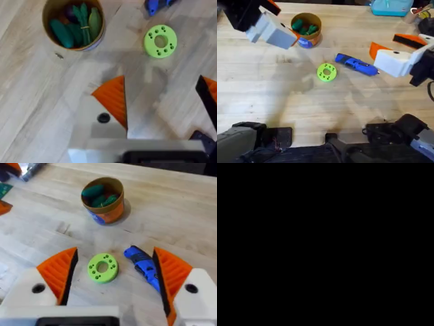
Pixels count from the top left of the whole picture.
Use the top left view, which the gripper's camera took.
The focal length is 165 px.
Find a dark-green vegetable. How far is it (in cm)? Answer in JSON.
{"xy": [60, 32], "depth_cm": 38.9}
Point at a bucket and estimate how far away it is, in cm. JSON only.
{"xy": [73, 22], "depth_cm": 43.2}
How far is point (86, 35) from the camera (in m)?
0.417
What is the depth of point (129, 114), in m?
0.473
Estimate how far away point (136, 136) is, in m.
0.474
